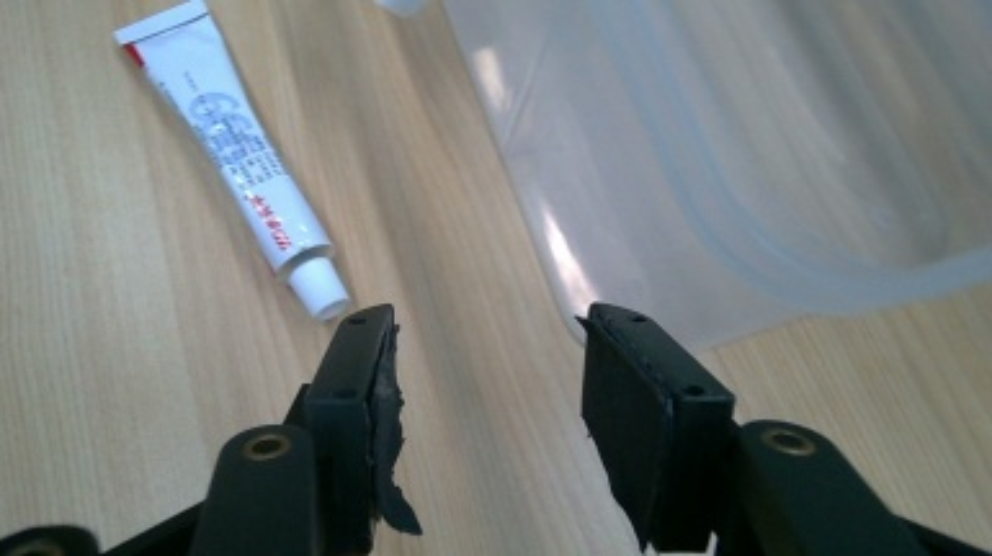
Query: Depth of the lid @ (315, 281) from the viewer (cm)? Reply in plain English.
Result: The z-distance from the camera to the lid @ (315, 281) is 17.6 cm.
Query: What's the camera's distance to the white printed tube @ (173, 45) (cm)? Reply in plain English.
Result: From where the picture was taken, the white printed tube @ (173, 45) is about 20.4 cm away.
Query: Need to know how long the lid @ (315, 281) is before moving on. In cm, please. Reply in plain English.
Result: The actual length of the lid @ (315, 281) is close to 1.9 cm.
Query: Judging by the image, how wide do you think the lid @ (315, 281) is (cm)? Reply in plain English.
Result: The lid @ (315, 281) is roughly 1.3 cm across.
